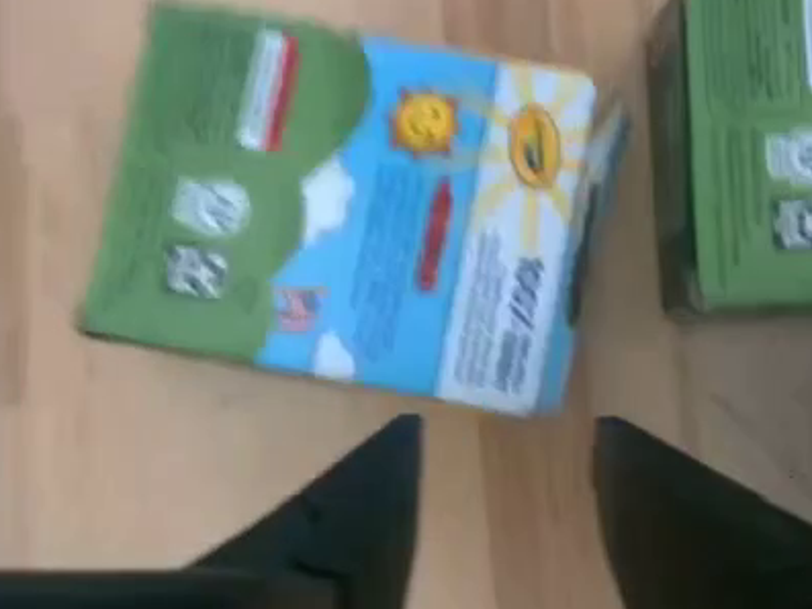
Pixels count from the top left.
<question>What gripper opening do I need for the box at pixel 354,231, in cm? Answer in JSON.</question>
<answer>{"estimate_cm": 9.6}</answer>
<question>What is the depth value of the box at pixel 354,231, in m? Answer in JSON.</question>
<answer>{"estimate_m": 0.135}</answer>
